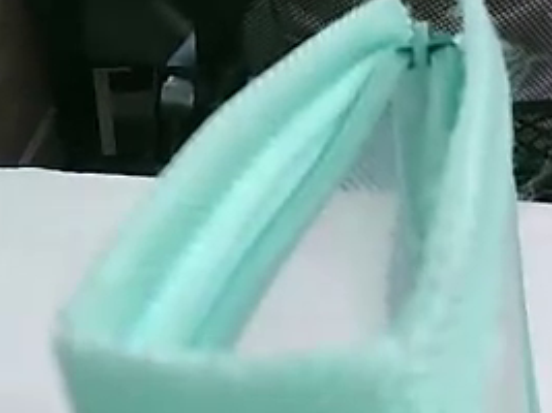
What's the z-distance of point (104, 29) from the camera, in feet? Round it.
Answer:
6
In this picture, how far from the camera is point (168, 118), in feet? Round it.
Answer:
3
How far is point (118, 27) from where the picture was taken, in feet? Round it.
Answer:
6
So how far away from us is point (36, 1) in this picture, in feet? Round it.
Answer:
5
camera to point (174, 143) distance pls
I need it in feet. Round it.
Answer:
3
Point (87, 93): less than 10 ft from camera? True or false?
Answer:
true
